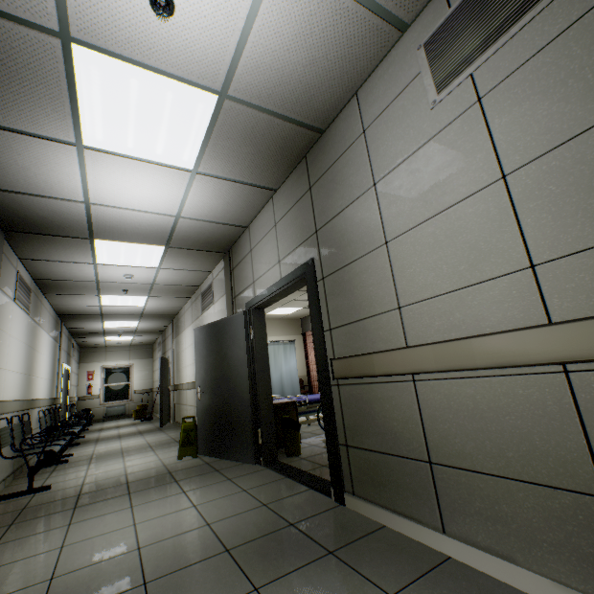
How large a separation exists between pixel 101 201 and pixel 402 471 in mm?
4069

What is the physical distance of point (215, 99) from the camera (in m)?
2.46

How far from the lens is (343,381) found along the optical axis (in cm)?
262

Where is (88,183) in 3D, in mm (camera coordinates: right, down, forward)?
(-2211, -1203, 3252)

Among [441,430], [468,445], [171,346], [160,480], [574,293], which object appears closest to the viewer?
[574,293]

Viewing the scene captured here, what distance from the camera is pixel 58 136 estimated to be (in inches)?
104

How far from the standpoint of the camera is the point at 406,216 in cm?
209

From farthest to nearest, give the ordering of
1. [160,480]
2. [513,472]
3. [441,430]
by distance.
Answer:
[160,480], [441,430], [513,472]

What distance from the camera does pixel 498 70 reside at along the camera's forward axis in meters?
1.61

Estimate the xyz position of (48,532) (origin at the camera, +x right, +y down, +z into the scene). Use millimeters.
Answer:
(-2179, 2064, 2673)

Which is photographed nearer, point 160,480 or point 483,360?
point 483,360

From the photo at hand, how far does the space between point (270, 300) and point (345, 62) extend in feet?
8.50

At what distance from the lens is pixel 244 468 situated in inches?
155

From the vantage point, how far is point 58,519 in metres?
2.93

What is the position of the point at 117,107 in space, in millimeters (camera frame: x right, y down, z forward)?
(-1425, -1499, 2433)

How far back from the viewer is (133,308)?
27.0 ft

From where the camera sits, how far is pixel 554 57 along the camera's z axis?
4.61ft

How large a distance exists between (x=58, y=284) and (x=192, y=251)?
2991 mm

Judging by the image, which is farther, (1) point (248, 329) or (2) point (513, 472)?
(1) point (248, 329)

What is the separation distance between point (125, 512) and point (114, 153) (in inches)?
135

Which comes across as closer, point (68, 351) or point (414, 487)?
point (414, 487)

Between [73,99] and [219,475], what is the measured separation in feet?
13.2

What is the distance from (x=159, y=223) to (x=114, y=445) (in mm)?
5579
